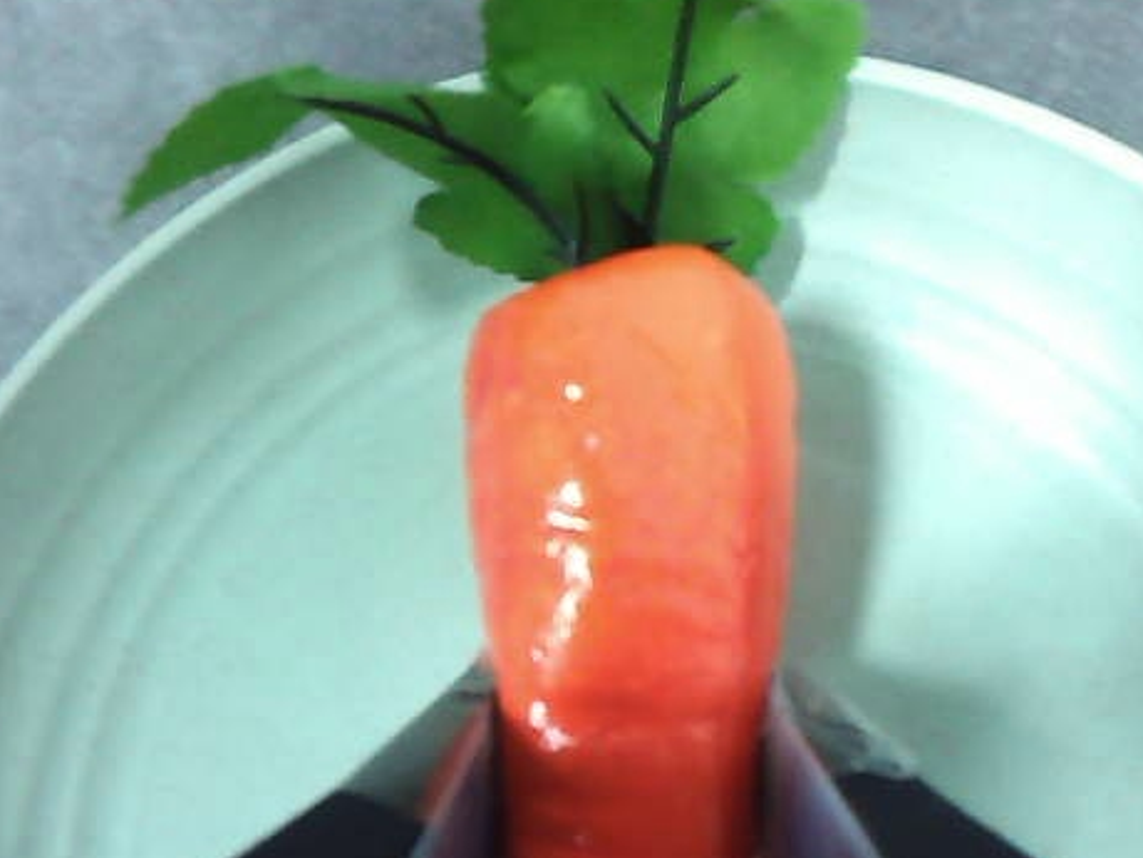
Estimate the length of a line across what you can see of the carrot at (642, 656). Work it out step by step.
Real span ≈ 3.0 cm
Edges: (495, 665), (777, 648)
Apparent span = √((777 - 495)² + (665 - 648)²) = 283 px
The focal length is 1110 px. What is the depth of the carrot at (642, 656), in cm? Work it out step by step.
Depth = focal length · real span / apparent span = 1110 · 3.0 / 283 = 11.8 cm
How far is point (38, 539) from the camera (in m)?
0.155
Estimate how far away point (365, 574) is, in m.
0.162
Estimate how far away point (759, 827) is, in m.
0.119
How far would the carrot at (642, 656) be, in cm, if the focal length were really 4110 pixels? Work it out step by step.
Depth = focal length · real span / apparent span = 4110 · 3.0 / 283 = 43.6 cm
